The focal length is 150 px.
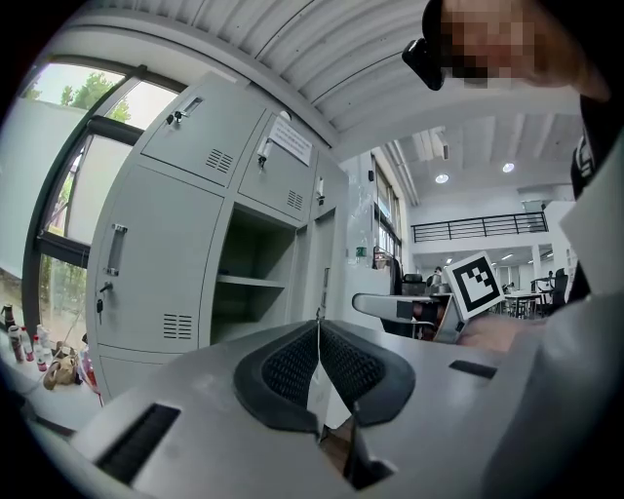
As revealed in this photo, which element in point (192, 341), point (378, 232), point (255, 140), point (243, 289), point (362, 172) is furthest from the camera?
point (378, 232)

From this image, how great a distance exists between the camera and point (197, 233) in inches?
11.96

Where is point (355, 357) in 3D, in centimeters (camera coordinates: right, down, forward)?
(2.1, 5.5, 6.3)

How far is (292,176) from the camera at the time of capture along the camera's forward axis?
540 mm

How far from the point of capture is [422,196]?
17.728 feet

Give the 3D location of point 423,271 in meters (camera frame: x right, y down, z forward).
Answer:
(4.751, 0.976, 5.479)

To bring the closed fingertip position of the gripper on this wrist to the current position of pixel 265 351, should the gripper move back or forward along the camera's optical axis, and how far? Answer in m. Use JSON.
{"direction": "back", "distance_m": 0.050}

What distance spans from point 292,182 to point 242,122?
0.288 meters

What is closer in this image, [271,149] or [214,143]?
[214,143]

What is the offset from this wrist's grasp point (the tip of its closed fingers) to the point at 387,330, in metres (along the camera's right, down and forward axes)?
(0.101, 0.068, 0.078)

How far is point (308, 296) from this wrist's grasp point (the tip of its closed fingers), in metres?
0.280

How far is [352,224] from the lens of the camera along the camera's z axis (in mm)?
872

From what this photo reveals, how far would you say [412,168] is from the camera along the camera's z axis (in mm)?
4394

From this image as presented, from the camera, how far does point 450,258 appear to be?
14.835 feet

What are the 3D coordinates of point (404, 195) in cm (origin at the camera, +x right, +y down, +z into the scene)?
(379.2, -225.5, 542.3)

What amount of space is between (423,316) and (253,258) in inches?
30.75

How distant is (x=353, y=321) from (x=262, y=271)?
52.3 centimetres

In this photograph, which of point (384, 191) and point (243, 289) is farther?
point (384, 191)

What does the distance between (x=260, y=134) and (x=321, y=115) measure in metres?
1.378

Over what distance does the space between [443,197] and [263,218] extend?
7319mm

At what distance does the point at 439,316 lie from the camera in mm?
137

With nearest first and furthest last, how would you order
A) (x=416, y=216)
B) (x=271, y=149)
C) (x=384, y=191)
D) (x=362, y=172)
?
(x=271, y=149)
(x=362, y=172)
(x=384, y=191)
(x=416, y=216)

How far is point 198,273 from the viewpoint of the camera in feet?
0.985

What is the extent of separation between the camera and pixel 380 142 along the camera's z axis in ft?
4.307

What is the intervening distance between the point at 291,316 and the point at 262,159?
0.531 meters

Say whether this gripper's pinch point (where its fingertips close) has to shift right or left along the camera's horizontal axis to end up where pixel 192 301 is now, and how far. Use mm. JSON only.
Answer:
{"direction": "left", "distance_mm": 297}

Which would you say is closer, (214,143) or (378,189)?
(214,143)
